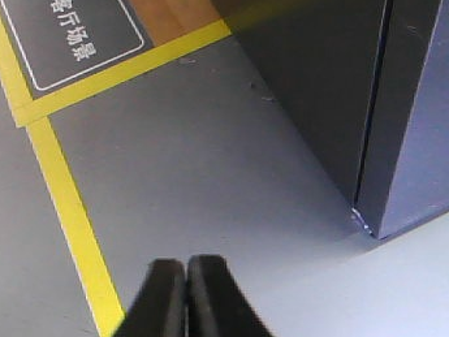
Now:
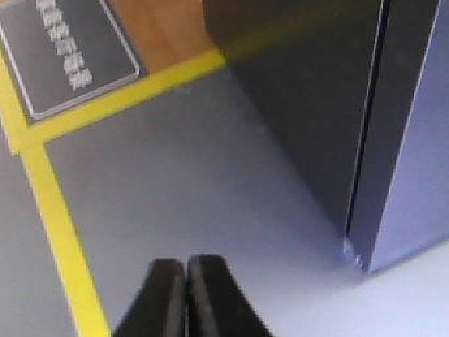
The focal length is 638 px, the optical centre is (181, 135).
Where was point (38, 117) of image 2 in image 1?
[42, 89]
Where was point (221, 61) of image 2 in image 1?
[227, 32]
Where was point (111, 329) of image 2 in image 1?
[121, 304]
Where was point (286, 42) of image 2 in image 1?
[293, 11]
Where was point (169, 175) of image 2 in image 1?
[175, 147]
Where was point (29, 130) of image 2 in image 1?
[33, 102]
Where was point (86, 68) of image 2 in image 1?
[90, 40]
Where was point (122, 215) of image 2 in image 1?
[129, 187]
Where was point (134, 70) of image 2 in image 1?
[139, 42]
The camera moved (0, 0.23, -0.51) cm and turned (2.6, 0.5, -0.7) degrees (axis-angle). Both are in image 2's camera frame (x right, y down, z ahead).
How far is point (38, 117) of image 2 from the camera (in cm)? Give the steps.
Same point in image 1: (42, 89)
Lens distortion: small
With the camera's turn undone = (42, 89) rotated by (-2.6, -0.5, 0.7) degrees = (37, 116)
Disparity in x = 37 - 38 = -1 px, too small to triangulate
Estimated depth: about 143.8 cm
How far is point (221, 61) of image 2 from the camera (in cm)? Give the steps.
Same point in image 1: (227, 32)
Lens distortion: small
With the camera's turn undone = (227, 32) rotated by (-2.6, -0.5, 0.7) degrees = (222, 62)
Disparity in x = 222 - 221 = 1 px, too small to triangulate
Estimated depth: about 143.1 cm
